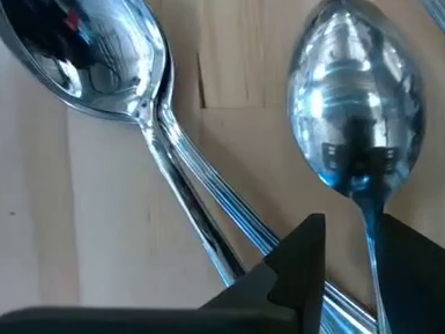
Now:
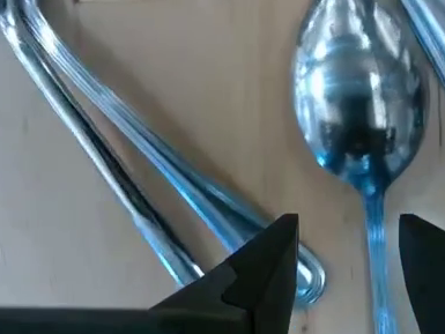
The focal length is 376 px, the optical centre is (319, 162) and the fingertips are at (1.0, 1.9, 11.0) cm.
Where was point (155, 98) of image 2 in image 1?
[263, 187]
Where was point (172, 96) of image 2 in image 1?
[279, 186]
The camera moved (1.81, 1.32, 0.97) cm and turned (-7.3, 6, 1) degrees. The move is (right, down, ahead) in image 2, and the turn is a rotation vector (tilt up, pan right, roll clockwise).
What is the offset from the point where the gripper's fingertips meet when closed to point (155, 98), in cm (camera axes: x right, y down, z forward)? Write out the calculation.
Same point in image 1: (263, 187)
Lens distortion: small
With the camera's turn undone = (263, 187) rotated by (7.3, -6, -1) degrees = (222, 140)
Disparity in x = 222 - 155 = 67 px
Pixels from centre = 222 - 319 = -97 px
Depth = (focal length * move right - pixels from centre * move ahead) / disparity = (376 * 1.81 - (-97) * 0.97) / 67 = (680.56 - (-94.09)) / 67 = 774.65 / 67 = 11.6 cm
Right of the camera = (x - centre x) * depth / focal length = (155 - 319) * 11.6 / 376 = -5.1 cm
Down from the camera = (y - centre y) * depth / focal length = (98 - 162) * 11.6 / 376 = -2.0 cm
From the fingertips = (right, down, depth) - fingertips = (-5.1, -2.0, 11.6) - (1.0, 1.9, 11.0) = (-6.1, -3.9, 0.6) cm
Is that point where the fingertips would close? no
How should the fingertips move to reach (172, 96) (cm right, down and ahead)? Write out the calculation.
Same point in image 1: (279, 186)
Lens distortion: small
With the camera's turn undone = (279, 186) rotated by (7.3, -6, -1) degrees = (239, 139)
Disparity in x = 239 - 172 = 67 px
Pixels from centre = 239 - 319 = -80 px
Depth = (focal length * move right - pixels from centre * move ahead) / disparity = (376 * 1.81 - (-80) * 0.97) / 67 = (680.56 - (-77.6)) / 67 = 758.16 / 67 = 11.3 cm
Right of the camera = (x - centre x) * depth / focal length = (172 - 319) * 11.3 / 376 = -4.4 cm
Down from the camera = (y - centre y) * depth / focal length = (96 - 162) * 11.3 / 376 = -2.0 cm
From the fingertips = (right, down, depth) - fingertips = (-4.4, -2.0, 11.3) - (1.0, 1.9, 11.0) = (-5.4, -3.9, 0.3) cm
Is that point where the fingertips would close? no
